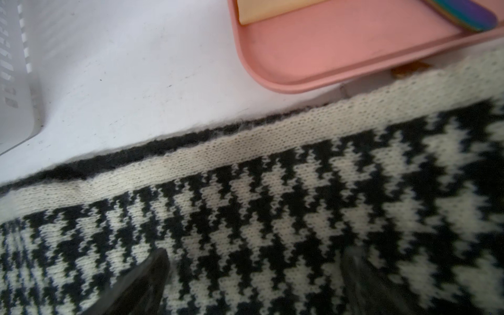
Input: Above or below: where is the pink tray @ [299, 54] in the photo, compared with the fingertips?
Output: Above.
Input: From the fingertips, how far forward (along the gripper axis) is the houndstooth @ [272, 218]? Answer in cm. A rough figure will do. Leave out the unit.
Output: 1
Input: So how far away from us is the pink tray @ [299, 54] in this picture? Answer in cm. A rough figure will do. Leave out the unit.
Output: 11
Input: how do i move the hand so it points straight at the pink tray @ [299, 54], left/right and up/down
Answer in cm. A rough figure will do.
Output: right by 3; up by 9
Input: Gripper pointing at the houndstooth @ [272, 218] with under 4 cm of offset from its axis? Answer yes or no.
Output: Yes.
